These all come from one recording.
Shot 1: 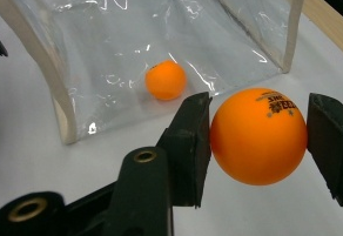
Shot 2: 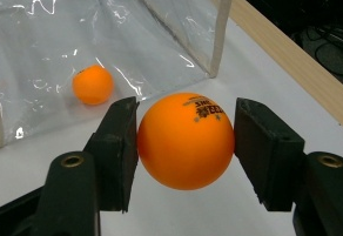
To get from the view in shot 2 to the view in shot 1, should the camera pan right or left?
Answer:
left
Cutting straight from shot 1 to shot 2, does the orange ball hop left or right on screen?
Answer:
left
